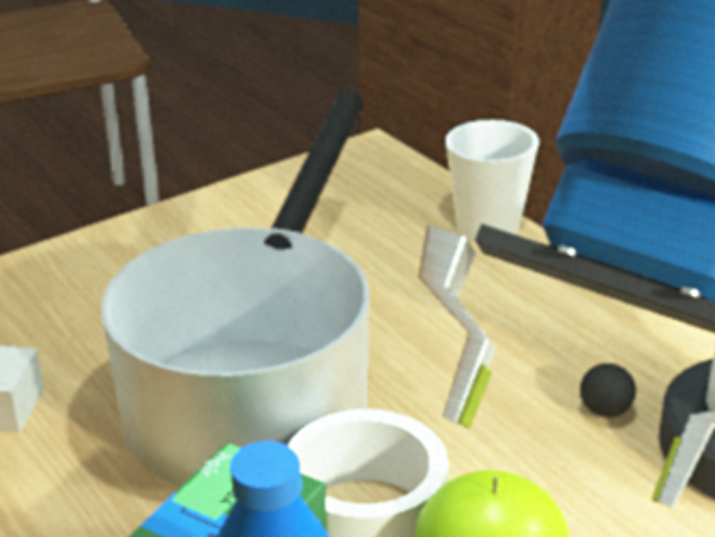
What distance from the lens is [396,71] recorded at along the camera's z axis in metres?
2.686

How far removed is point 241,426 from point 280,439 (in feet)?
0.089

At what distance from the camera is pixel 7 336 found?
0.962 metres

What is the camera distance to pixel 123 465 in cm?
83.6

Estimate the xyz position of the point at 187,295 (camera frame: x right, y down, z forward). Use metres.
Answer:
(-0.118, 0.019, 0.912)

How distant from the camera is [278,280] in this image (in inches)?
36.07

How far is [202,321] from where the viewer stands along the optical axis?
92.8cm

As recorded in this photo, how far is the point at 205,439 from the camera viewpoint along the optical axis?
0.787 m

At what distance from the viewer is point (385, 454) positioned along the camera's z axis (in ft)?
2.651

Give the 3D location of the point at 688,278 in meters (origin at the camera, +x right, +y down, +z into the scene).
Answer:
(0.087, 0.003, 0.358)

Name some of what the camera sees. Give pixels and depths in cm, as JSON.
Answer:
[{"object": "block", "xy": [5, 389], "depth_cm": 84.8}, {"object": "cup", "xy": [490, 179], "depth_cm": 102.1}, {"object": "ball", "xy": [608, 389], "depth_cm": 85.0}]

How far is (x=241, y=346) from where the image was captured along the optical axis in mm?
939
